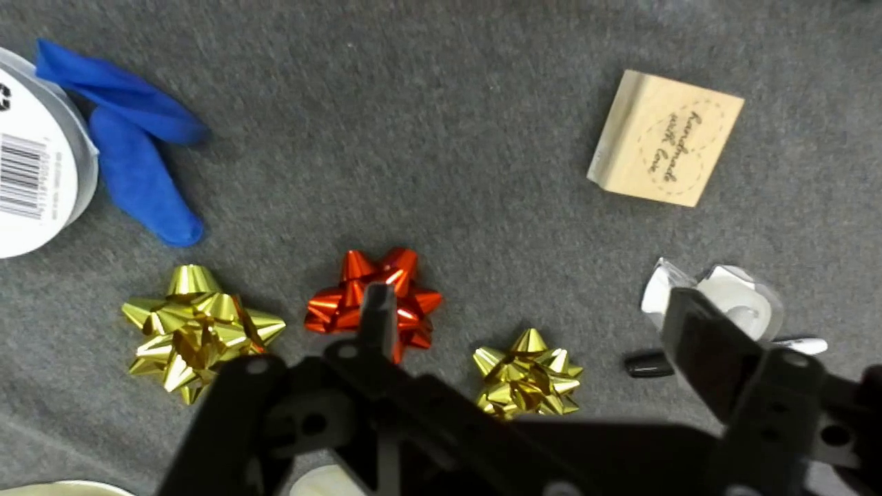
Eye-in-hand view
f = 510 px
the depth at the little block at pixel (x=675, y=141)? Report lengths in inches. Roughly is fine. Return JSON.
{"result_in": 9}
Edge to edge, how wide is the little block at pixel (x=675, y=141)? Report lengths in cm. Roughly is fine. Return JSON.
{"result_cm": 5}
